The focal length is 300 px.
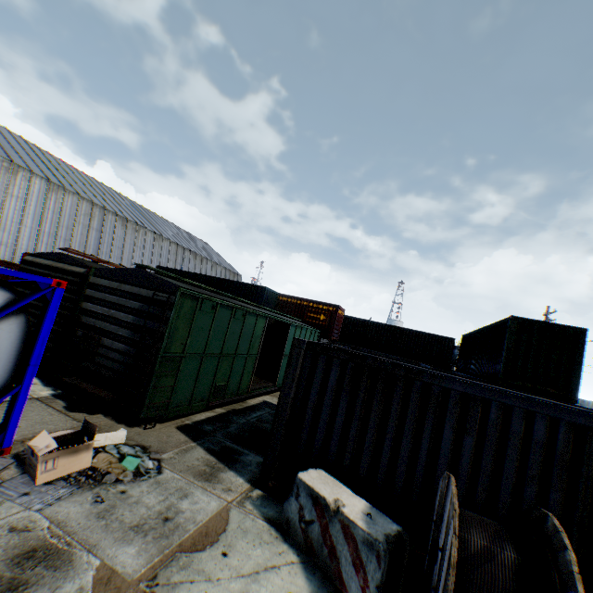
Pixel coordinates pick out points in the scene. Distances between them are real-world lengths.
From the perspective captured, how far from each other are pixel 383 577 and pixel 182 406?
6.23 metres

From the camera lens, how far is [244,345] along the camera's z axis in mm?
10656

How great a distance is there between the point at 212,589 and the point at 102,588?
118 cm

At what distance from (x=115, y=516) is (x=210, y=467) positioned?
2.13 meters

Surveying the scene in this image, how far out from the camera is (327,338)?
24375mm

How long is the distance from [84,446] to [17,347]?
2.00m

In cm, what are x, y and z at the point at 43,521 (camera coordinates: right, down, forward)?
(-328, 291, 384)

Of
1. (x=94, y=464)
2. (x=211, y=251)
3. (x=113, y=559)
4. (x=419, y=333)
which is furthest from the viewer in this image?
(x=211, y=251)

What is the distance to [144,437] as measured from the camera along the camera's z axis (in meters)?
6.69

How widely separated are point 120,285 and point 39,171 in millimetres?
30934

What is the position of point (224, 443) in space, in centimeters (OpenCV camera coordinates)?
(-180, 368, 743)

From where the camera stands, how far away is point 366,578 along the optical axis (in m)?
3.72

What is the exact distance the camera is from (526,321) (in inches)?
496

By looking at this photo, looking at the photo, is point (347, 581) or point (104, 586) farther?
point (347, 581)

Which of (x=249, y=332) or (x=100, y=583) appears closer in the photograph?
(x=100, y=583)

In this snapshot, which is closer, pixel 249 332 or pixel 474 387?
pixel 474 387

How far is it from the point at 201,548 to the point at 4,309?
464cm

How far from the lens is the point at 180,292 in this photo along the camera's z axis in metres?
7.25

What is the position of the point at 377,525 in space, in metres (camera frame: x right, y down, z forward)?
(1.10, 3.12, 4.03)

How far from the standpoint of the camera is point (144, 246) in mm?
38688

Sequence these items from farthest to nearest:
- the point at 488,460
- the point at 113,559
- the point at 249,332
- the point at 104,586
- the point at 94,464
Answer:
the point at 249,332
the point at 94,464
the point at 488,460
the point at 113,559
the point at 104,586

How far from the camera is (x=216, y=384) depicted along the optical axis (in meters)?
9.41

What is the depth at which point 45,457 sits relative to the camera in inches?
175
